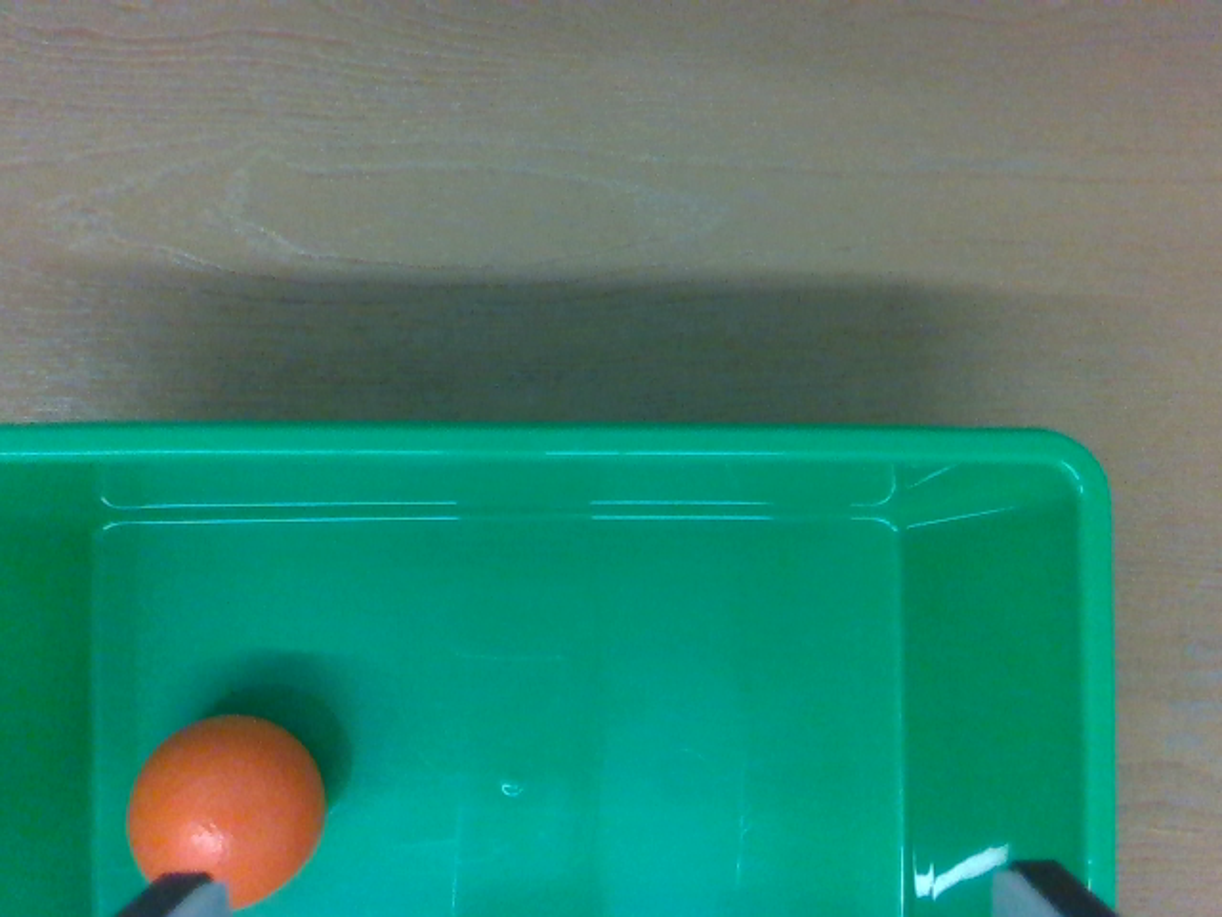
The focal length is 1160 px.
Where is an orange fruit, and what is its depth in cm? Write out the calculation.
Location: (228, 807)
Opposite edges: (138, 777), (320, 837)
Apparent size = sqrt((320 - 138)^2 + (837 - 777)^2) = 192 px
Real size ≈ 7.1 cm
Depth = focal length * real size / apparent size = 1160 * 7.1 / 192 = 42.9 cm
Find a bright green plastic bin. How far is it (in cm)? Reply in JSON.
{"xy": [573, 449], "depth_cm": 38.6}
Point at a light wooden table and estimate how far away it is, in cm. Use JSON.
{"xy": [573, 172], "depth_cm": 51.3}
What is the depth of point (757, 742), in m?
0.516
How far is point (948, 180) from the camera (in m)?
0.528
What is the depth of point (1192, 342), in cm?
53.7
